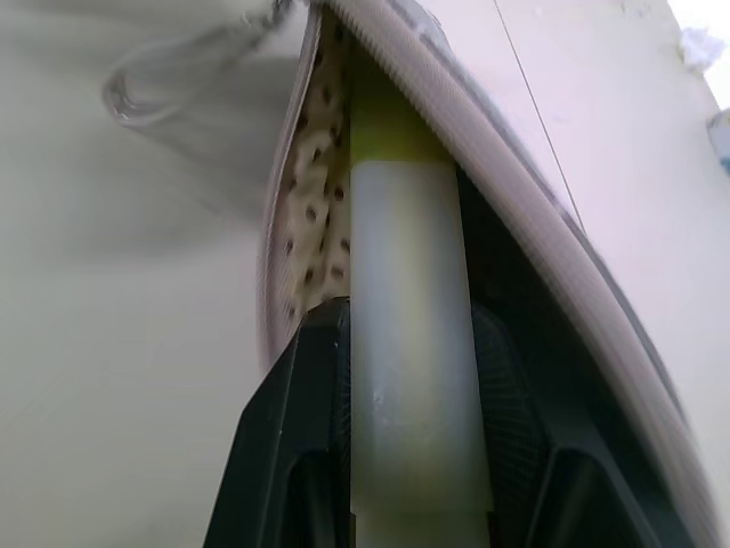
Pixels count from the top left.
depth at the pale-yellow highlighter seen at (408,387) (cm):
7
pixel (513,156) z distance from camera (cm):
6
pixel (452,466) depth (cm):
7
pixel (499,505) distance to camera (cm):
7
nearer the camera, pixel (655,419) or pixel (400,220):
pixel (655,419)
